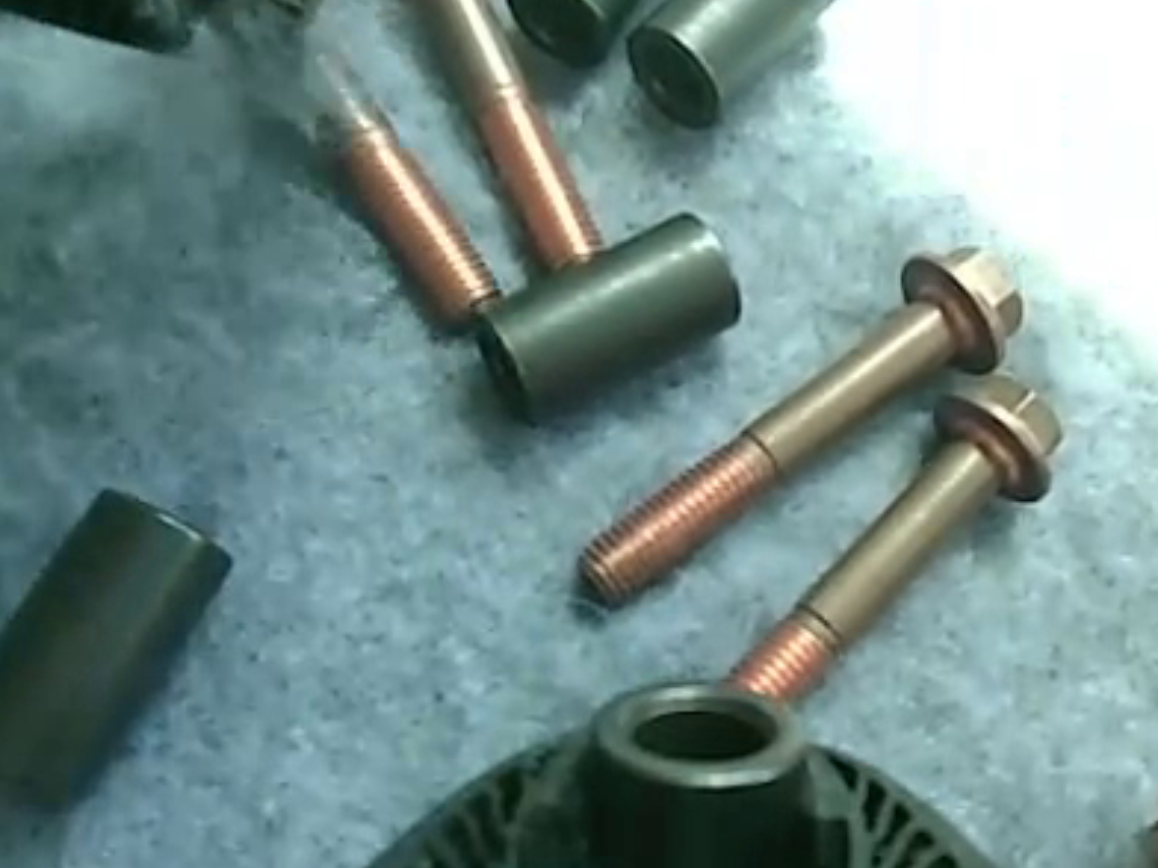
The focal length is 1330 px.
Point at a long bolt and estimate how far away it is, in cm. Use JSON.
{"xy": [961, 311], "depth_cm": 19.2}
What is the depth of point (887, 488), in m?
0.195
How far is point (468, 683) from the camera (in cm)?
17.6
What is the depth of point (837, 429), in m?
0.189
